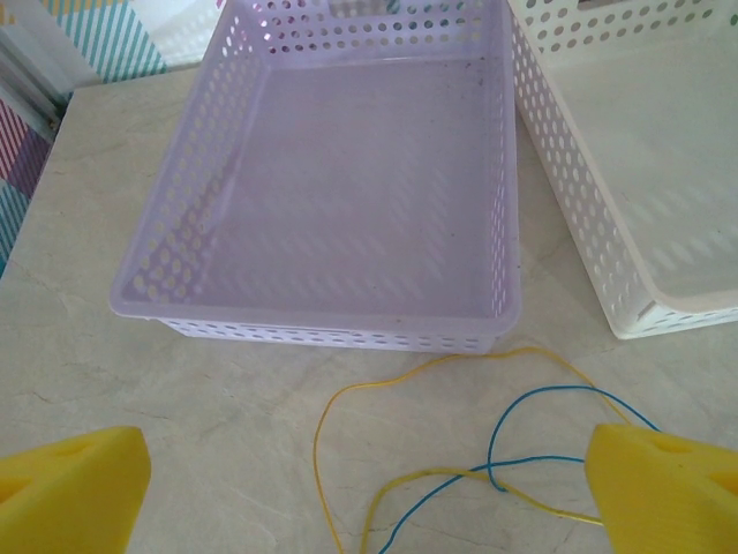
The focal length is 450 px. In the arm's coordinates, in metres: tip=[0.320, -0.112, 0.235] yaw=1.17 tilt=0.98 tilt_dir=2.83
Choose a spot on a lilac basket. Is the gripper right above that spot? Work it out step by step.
Lilac basket: at (331, 207)
Going straight down, the gripper lands at: (411, 507)
Gap right in the image ≈ -0.055 m
Gap up in the image ≈ 0.234 m
Image right, in the arm's axes = (cos(yaw), sin(yaw)) = (cos(1.17), sin(1.17)) = (0.390, 0.921)
Image up, in the arm's axes = (-sin(yaw), cos(yaw)) = (-0.921, 0.390)
Move = gap right * image right + gap up * image up = -0.055 * (0.390, 0.921) + 0.234 * (-0.921, 0.390) = (-0.237, 0.041) m
Target = tip + move = (0.320, -0.112) + (-0.237, 0.041) = (0.083, -0.071) m
Length of the move = sqrt((-0.237)^2 + 0.041^2) = 0.241 m
Lined up (within 0.02 m)? 0.241 >= 0.02, so no
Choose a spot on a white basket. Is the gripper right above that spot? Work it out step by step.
White basket: at (626, 83)
Going straight down, the gripper lands at: (411, 507)
Gap right in the image ≈ 0.213 m
Gap up in the image ≈ 0.333 m
Image right, in the arm's axes = (cos(yaw), sin(yaw)) = (cos(1.17), sin(1.17)) = (0.390, 0.921)
Image up, in the arm's axes = (-sin(yaw), cos(yaw)) = (-0.921, 0.390)
Move = gap right * image right + gap up * image up = 0.213 * (0.390, 0.921) + 0.333 * (-0.921, 0.390) = (-0.224, 0.326) m
Target = tip + move = (0.320, -0.112) + (-0.224, 0.326) = (0.096, 0.214) m
Length of the move = sqrt((-0.224)^2 + 0.326^2) = 0.396 m
Lined up (within 0.02 m)? 0.396 >= 0.02, so no
